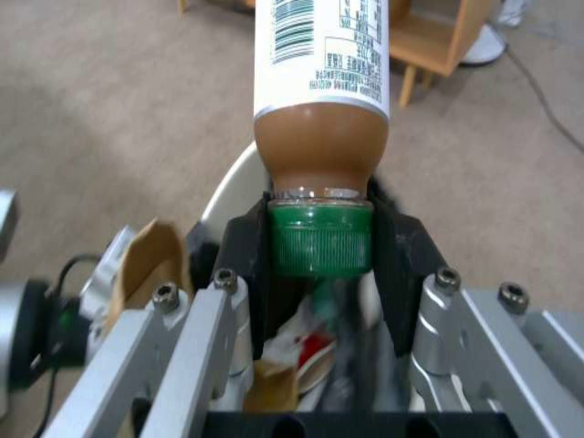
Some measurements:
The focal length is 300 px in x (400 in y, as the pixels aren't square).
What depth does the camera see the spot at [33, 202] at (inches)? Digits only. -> 37.6
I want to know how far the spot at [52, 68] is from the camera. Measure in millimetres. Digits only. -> 1486
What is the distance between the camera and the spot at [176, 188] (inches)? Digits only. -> 37.9
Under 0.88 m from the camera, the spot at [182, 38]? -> no
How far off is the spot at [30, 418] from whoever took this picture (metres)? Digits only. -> 0.599
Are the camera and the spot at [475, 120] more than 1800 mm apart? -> no
